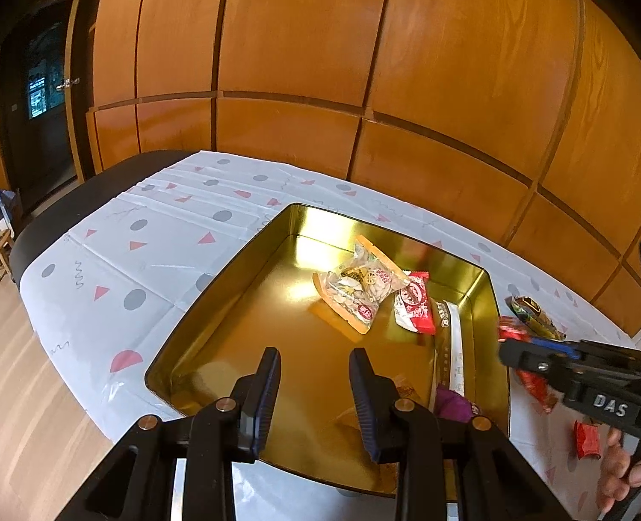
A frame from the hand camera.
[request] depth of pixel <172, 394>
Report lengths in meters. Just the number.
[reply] 0.169
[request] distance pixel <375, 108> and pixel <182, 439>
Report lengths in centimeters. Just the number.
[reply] 54.7
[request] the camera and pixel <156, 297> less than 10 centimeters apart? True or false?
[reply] false
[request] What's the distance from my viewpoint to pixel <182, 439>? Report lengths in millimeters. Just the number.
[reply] 55
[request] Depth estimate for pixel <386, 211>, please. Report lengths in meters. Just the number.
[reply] 0.454
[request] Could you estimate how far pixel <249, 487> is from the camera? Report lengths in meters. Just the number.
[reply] 0.131
